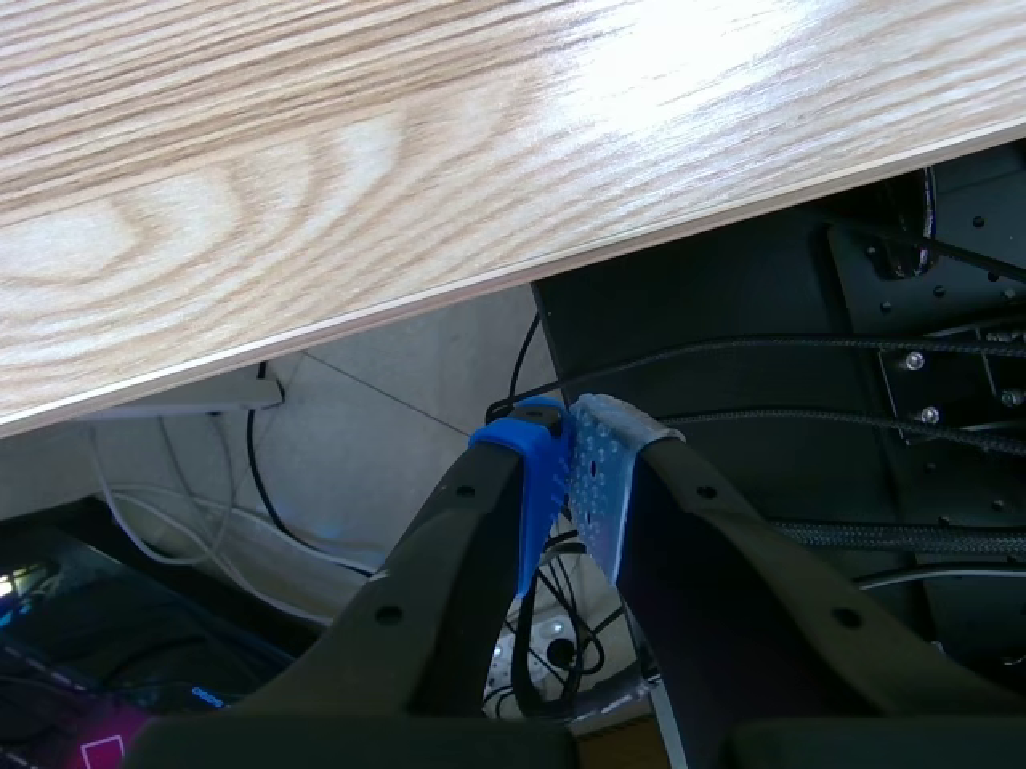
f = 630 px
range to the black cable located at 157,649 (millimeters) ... 784
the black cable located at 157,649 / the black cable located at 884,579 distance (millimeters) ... 826
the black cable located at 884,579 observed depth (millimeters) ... 298
